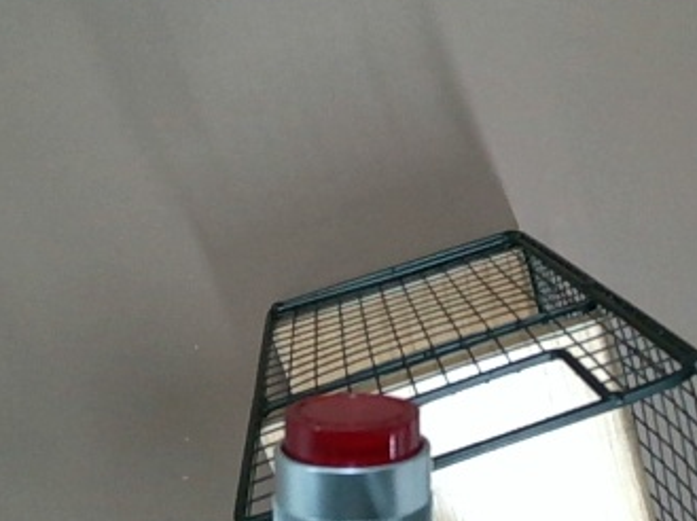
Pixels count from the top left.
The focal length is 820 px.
- Which object, point <371, 240> or point <623, 424>, has more distance to the camera?
- Point <371, 240>.
- what depth is point <43, 392> at
Answer in cm. No need to be exact.
- ~50 centimeters.
- What is the direct line distance between point <138, 486> and point <543, 439>, in cm? No need to be exact.
- ~28 centimeters.
- How far into the scene is point <543, 439>, counting from the camera, in cm? No need to be exact.
- ~34 centimeters.
- What's the depth to point <138, 486>, in cm? No need to be exact.
- ~51 centimeters.
